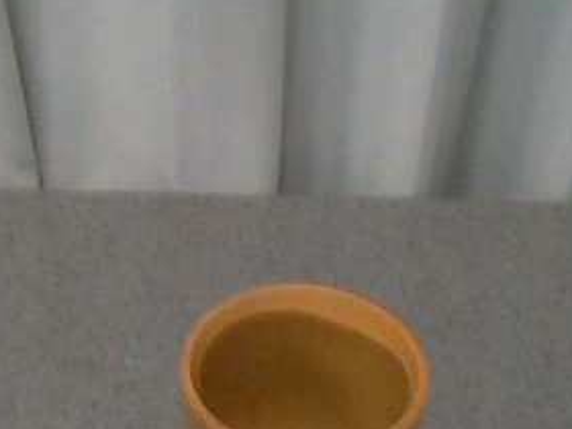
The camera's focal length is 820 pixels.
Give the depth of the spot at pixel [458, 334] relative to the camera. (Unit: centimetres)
approximately 48.8 centimetres
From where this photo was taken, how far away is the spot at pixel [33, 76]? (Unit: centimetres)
approximately 55.7 centimetres
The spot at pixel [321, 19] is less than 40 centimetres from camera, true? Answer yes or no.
no
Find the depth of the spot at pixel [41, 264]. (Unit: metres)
approximately 0.520 metres
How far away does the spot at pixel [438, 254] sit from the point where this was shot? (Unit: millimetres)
approximately 557 millimetres
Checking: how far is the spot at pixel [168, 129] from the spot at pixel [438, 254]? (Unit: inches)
approximately 7.9 inches
